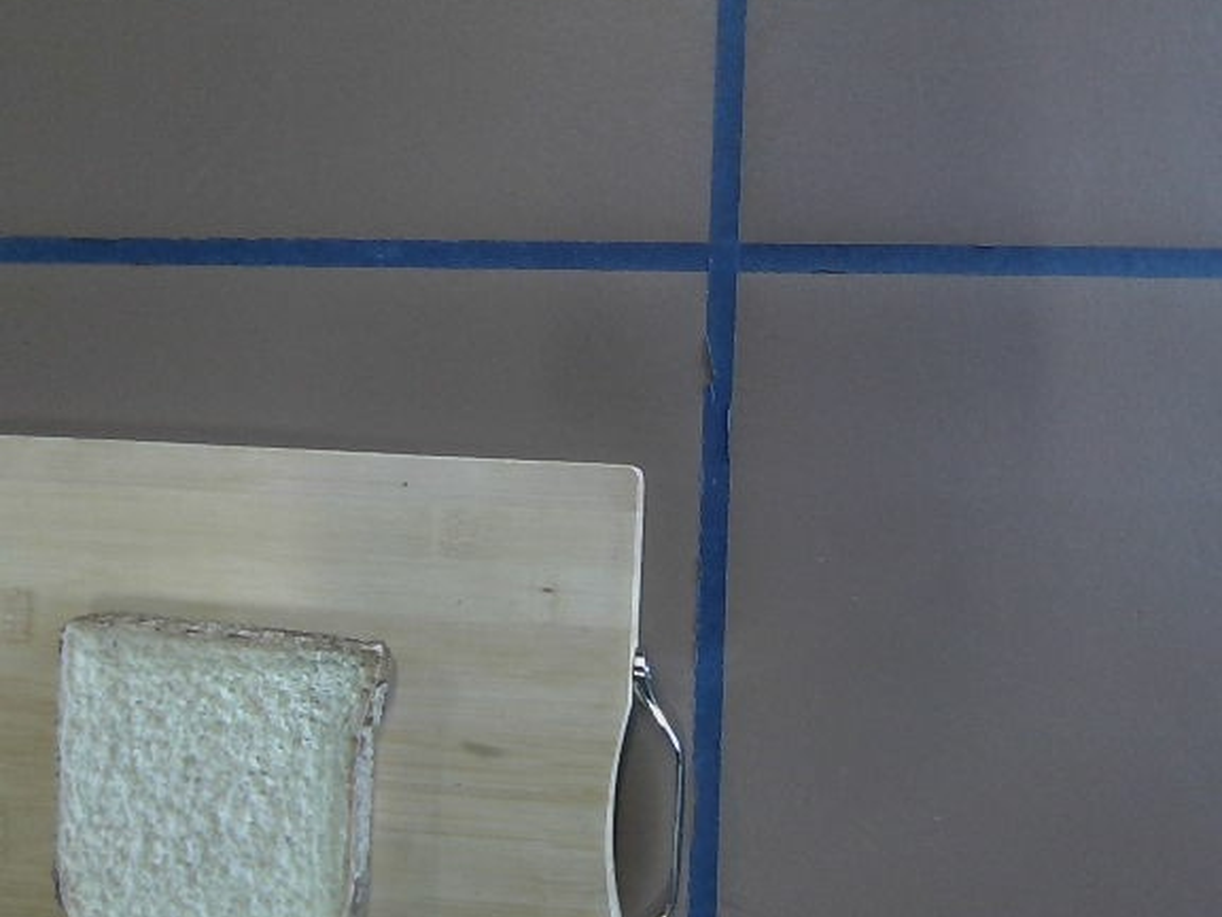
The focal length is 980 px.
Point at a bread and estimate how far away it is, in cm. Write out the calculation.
Pixel: (215, 801)
Opposite edges: (55, 805), (371, 826)
Size in pixels = sqrt((371 - 55)**2 + (826 - 805)**2) = 317 px
Actual size ~ 10.9 cm
Depth = focal length * actual size / size in pixels = 980 * 10.9 / 317 = 33.7 cm
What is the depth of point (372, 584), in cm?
34.1
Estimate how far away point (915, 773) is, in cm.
34.0
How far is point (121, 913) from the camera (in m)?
0.336
